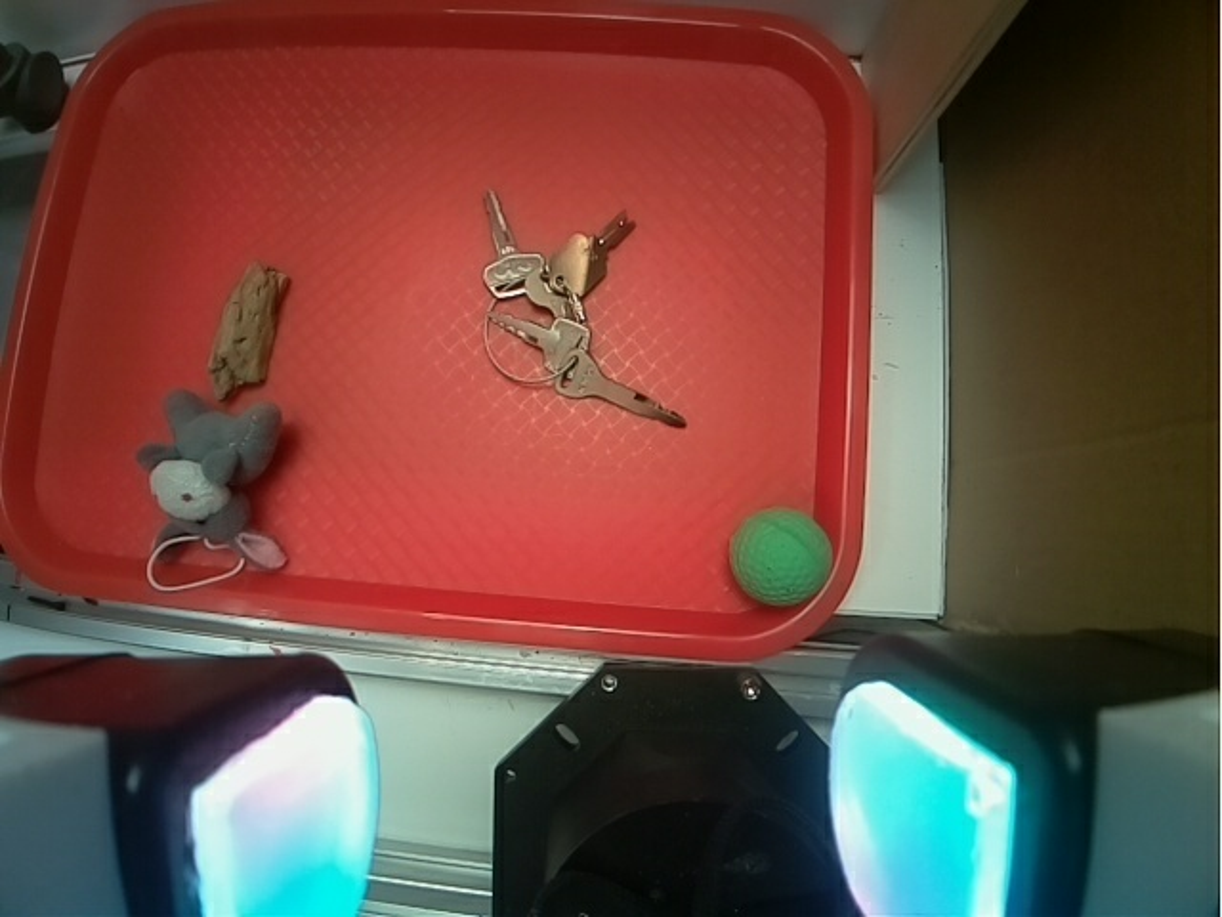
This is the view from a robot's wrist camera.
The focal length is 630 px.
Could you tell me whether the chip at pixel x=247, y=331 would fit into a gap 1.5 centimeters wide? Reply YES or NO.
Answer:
NO
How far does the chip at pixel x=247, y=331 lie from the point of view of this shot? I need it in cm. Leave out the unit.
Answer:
29.3
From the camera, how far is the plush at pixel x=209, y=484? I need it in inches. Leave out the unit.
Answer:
10.3
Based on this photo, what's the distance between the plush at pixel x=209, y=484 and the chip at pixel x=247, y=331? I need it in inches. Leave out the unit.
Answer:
3.1
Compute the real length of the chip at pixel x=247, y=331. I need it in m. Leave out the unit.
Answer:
0.065
